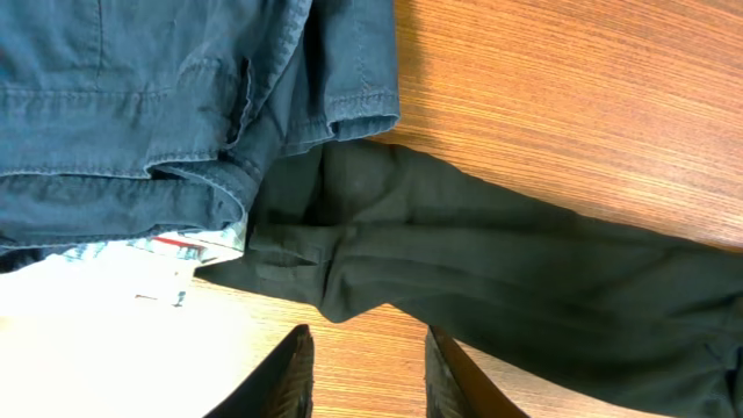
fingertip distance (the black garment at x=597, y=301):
28.1cm
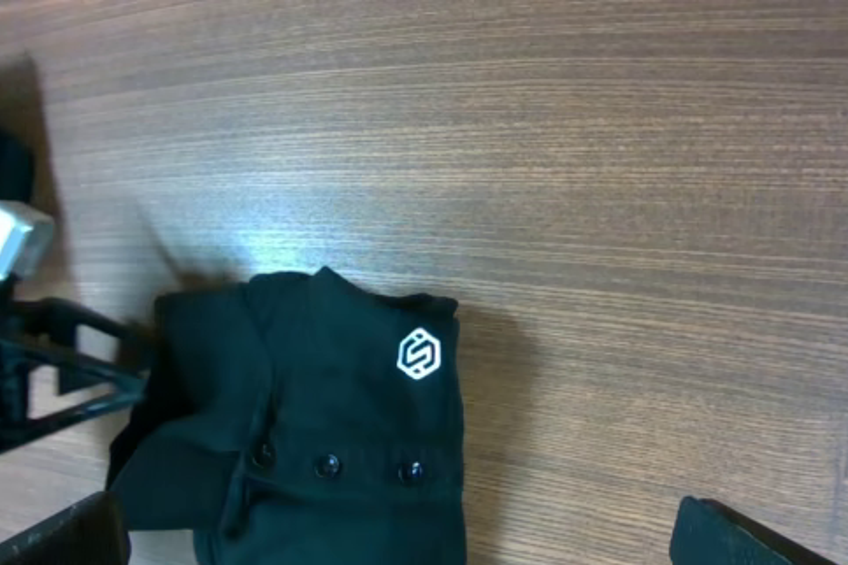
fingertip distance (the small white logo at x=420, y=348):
19.1cm
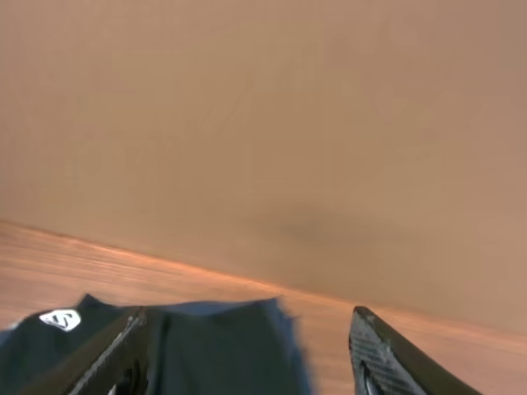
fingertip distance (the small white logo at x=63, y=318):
25.4cm
